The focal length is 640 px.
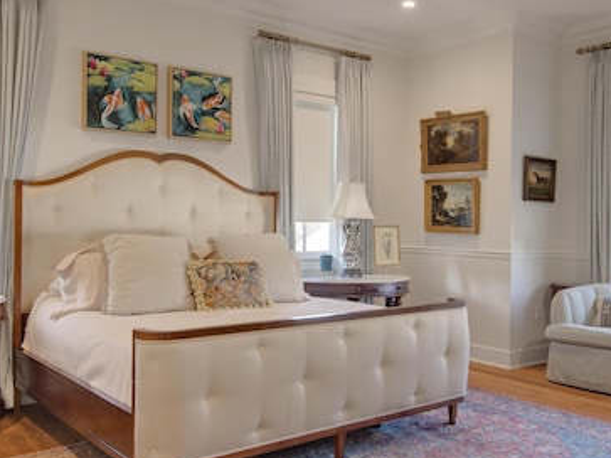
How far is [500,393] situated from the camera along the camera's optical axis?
450cm

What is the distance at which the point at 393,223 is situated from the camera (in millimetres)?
6220

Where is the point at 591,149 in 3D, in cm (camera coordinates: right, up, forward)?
(244, 68, 537)

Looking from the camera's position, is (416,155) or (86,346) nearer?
(86,346)

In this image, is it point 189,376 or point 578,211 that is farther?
point 578,211

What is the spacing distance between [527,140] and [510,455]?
3.04m

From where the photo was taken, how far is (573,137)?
5.61 m

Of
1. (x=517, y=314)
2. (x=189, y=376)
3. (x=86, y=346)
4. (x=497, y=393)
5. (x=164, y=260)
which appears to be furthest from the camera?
(x=517, y=314)

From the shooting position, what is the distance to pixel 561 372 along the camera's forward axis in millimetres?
4756

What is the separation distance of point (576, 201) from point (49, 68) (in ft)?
14.4

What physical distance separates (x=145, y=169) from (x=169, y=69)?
78 cm

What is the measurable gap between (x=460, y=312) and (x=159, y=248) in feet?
5.97

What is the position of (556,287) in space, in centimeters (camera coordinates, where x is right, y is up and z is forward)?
(218, -50, 548)

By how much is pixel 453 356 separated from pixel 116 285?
6.34ft

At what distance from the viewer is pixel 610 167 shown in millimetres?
5200

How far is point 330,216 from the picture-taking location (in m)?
5.41

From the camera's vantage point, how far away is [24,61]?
4.01 m

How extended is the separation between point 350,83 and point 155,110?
1905mm

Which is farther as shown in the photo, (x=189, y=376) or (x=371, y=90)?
(x=371, y=90)

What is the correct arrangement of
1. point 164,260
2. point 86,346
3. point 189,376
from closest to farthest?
point 189,376 → point 86,346 → point 164,260

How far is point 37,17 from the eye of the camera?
4075 mm

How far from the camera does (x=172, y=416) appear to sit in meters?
2.53

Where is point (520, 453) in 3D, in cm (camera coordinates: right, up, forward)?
(110, -115, 325)
